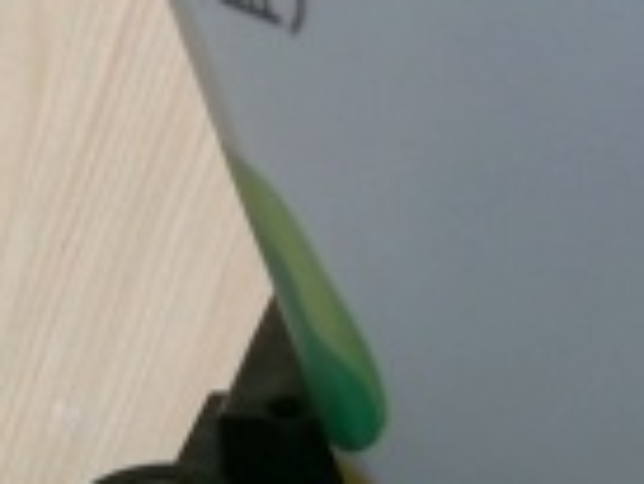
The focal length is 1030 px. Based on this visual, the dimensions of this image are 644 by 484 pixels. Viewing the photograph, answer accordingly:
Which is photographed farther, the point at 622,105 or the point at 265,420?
the point at 265,420

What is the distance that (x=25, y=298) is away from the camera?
0.979ft

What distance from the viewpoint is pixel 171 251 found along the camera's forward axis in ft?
1.196

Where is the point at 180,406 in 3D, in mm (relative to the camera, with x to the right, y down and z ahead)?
(-56, 67, 424)

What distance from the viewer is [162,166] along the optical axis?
334 mm

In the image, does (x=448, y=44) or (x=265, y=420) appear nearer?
(x=448, y=44)

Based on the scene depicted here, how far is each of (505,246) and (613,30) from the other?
15 millimetres

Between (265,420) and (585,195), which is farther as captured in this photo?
(265,420)

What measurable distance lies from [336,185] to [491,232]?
0.010m

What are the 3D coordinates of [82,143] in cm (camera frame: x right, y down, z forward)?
(-6.4, -2.7, 29.1)

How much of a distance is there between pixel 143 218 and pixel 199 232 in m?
0.040

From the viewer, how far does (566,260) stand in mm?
59

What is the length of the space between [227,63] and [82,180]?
0.242m

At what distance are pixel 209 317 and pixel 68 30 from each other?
170mm

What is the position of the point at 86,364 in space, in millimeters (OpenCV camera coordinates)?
(-75, 40, 345)

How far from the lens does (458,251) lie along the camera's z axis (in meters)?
0.062

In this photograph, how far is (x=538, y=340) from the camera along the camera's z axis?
0.205 ft

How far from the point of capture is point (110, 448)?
0.383 m

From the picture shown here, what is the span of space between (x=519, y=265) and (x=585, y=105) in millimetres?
11

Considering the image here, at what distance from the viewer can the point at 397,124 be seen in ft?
0.195

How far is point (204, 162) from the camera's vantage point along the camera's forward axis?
14.08 inches
